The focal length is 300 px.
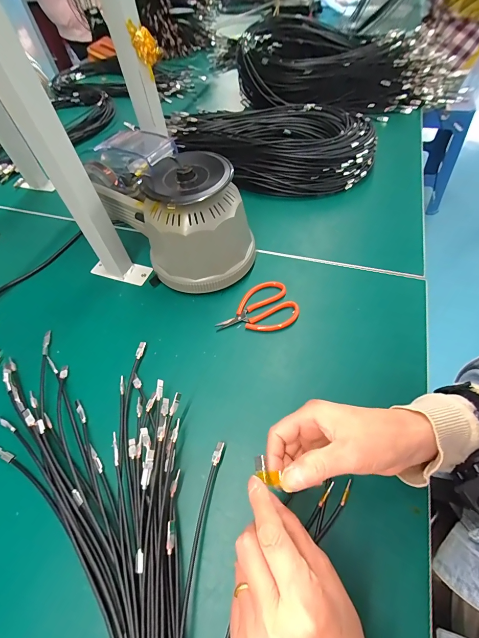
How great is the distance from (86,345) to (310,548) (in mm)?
358

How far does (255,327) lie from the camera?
0.412 meters

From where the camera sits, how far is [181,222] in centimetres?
37.5

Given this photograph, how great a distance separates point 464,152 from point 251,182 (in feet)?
5.487

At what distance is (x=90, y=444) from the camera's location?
13.48 inches

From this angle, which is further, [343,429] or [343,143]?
[343,143]

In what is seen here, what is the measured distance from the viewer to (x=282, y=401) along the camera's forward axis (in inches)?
14.14

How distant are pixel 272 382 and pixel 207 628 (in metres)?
0.226

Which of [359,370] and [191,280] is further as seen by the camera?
[191,280]

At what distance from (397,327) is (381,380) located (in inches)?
3.17

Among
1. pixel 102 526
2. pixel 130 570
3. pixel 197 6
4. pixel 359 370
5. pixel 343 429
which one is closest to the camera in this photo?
pixel 343 429

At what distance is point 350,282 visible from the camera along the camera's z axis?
1.452 ft

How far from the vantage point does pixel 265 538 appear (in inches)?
7.36

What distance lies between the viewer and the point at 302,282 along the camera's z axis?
1.482 feet

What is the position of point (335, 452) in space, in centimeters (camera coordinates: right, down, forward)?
(6.9, 9.6, 21.7)

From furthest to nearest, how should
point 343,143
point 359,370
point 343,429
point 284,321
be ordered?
point 343,143, point 284,321, point 359,370, point 343,429

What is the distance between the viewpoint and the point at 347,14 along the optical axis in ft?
4.266

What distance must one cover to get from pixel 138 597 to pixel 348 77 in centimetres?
100.6

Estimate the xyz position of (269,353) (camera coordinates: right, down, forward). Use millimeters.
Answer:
(40, 45, 395)

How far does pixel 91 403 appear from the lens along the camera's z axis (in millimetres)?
371

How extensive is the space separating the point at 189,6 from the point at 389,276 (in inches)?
51.14

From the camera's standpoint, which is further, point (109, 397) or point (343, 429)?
point (109, 397)

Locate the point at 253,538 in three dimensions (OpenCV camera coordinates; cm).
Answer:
(0.9, 14.0, 19.3)
